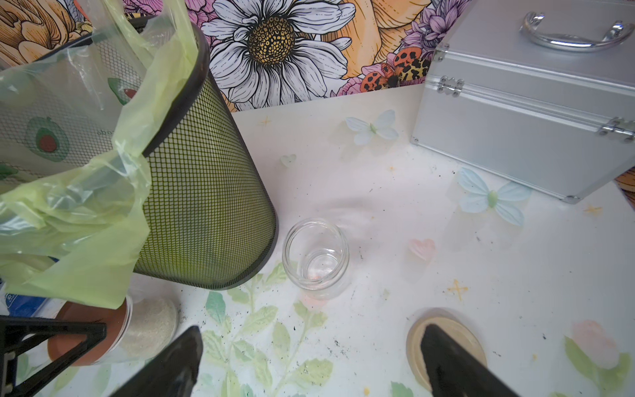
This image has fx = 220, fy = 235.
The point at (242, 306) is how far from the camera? about 34.8 cm
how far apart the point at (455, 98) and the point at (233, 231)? about 36.0 cm
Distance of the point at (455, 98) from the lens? about 32.8 cm
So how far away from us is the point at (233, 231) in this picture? about 27.0 cm
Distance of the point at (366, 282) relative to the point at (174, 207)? about 26.8 cm
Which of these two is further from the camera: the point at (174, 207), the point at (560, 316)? the point at (560, 316)
